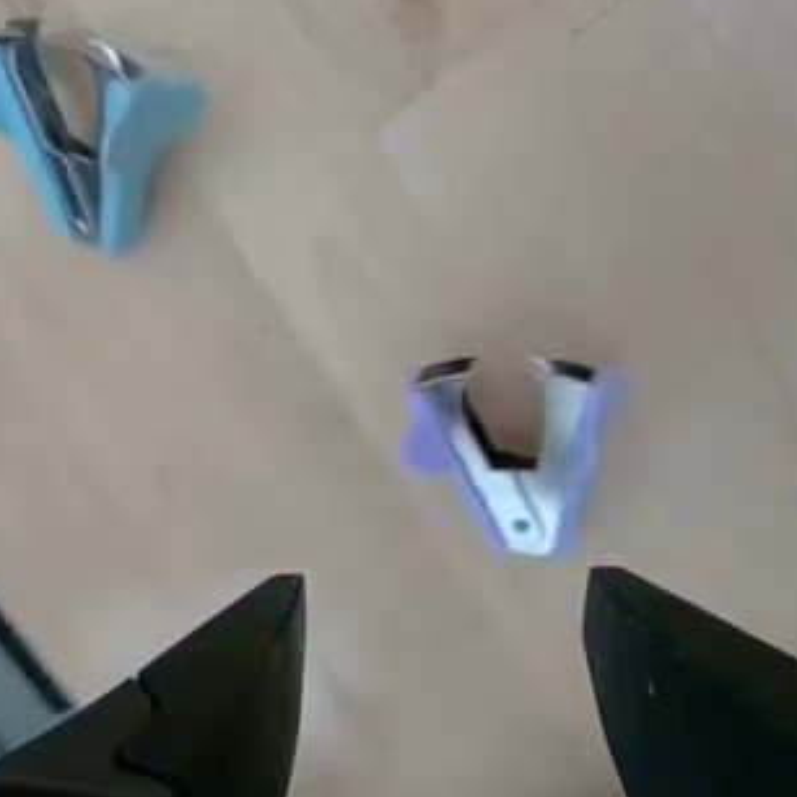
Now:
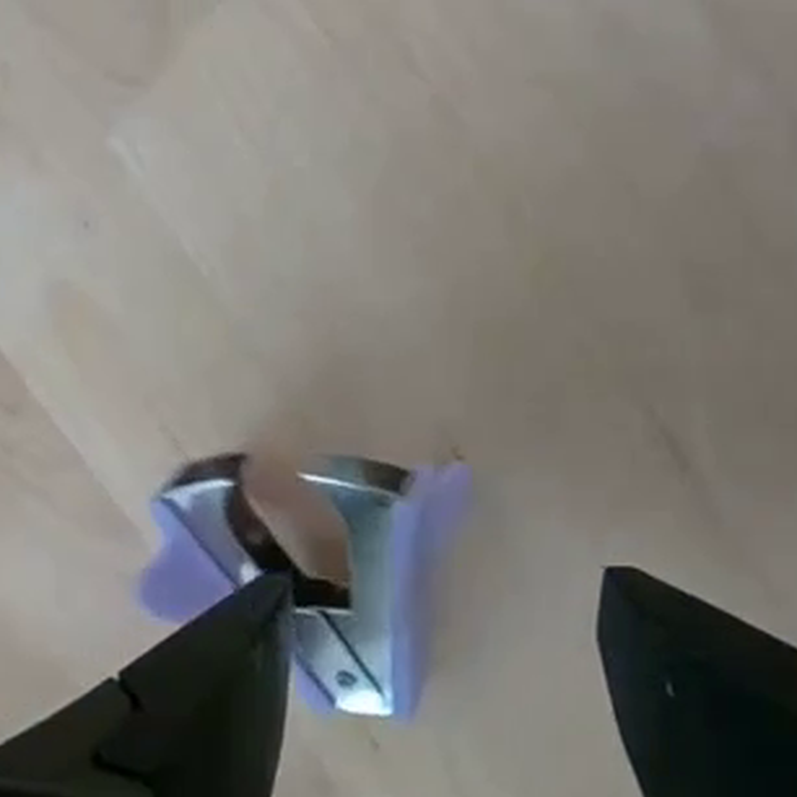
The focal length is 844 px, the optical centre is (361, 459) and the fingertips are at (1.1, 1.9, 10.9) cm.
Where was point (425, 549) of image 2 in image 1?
[595, 420]
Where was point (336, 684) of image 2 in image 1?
[511, 530]
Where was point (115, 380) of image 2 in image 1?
[356, 308]
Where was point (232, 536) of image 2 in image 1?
[462, 416]
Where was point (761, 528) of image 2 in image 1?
out of view
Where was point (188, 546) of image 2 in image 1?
[429, 424]
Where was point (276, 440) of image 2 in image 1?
[476, 349]
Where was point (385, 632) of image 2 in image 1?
[558, 489]
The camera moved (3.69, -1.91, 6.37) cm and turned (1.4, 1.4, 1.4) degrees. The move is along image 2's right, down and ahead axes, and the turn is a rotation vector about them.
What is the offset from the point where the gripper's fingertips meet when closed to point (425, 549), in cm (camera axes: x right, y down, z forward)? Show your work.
Match in image 1: (595, 420)
Lens distortion: small
Corrected for the turn = (595, 420) rotated by (-1.4, -1.4, -1.4) degrees = (572, 435)
Shift in x = 572 - 425 = 147 px
Pixels from centre = 572 - 361 = 211 px
Depth = (focal length * move right - pixels from centre * move ahead) / shift = (844 * 3.69 - 211 * 6.37) / 147 = (3114.36 - 1344.07) / 147 = 1770.29 / 147 = 12.0 cm
Right of the camera = (x - centre x) * depth / focal length = (425 - 361) * 12.0 / 844 = 0.9 cm
Down from the camera = (y - centre y) * depth / focal length = (549 - 459) * 12.0 / 844 = 1.3 cm
Offset = (right, down, depth) - fingertips = (0.9, 1.3, 12.0) - (1.1, 1.9, 10.9) = (-0.2, -0.6, 1.1) cm
Between the fingers? maybe
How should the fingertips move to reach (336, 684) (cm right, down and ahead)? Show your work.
Match in image 1: (511, 530)
Lens distortion: small
Corrected for the turn = (511, 530) rotated by (-1.4, -1.4, -1.4) degrees = (492, 547)
Shift in x = 492 - 336 = 156 px
Pixels from centre = 492 - 361 = 131 px
Depth = (focal length * move right - pixels from centre * move ahead) / shift = (844 * 3.69 - 131 * 6.37) / 156 = (3114.36 - 834.47) / 156 = 2279.89 / 156 = 14.6 cm
Right of the camera = (x - centre x) * depth / focal length = (336 - 361) * 14.6 / 844 = -0.4 cm
Down from the camera = (y - centre y) * depth / focal length = (684 - 459) * 14.6 / 844 = 3.9 cm
Offset = (right, down, depth) - fingertips = (-0.4, 3.9, 14.6) - (1.1, 1.9, 10.9) = (-1.5, 2.0, 3.7) cm
Between the fingers? no
